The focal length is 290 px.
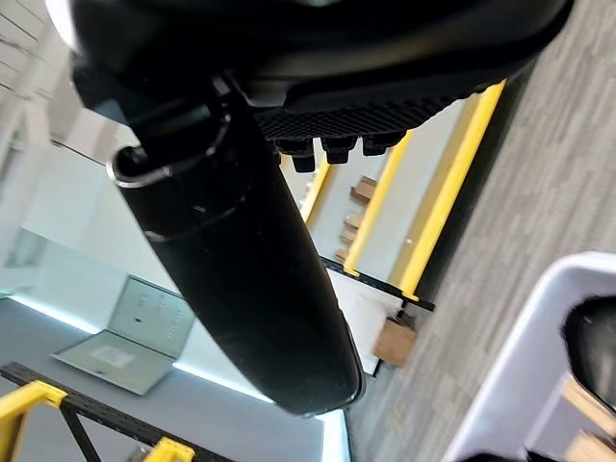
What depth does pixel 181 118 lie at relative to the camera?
4.8 cm

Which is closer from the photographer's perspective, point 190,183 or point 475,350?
point 190,183

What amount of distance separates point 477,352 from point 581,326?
3.500 feet

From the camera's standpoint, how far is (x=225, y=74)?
47mm

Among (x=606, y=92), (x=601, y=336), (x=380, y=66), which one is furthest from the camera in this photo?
(x=606, y=92)

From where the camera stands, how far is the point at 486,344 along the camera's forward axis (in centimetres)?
119.9

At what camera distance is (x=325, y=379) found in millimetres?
76

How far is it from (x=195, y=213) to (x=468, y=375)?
1.50 m

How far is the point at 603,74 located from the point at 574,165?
0.38m

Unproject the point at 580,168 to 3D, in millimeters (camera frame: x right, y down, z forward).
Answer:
(998, -253, 1044)

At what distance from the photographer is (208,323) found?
0.06 m

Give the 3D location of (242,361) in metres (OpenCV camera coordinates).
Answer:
(-0.015, 0.028, 0.067)

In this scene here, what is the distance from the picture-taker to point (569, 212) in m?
1.03

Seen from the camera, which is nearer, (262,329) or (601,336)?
(262,329)

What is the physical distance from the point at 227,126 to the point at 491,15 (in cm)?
4.3

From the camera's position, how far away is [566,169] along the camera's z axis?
1119mm

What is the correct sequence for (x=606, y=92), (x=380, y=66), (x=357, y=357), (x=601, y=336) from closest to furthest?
(x=380, y=66)
(x=357, y=357)
(x=601, y=336)
(x=606, y=92)

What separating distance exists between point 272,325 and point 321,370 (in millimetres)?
21

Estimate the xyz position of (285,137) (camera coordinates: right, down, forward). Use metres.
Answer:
(-0.006, -0.029, 0.082)

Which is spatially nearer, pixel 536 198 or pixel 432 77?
pixel 432 77

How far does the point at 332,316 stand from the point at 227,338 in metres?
0.03

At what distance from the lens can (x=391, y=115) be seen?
0.07 metres

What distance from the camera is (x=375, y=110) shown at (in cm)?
6.4
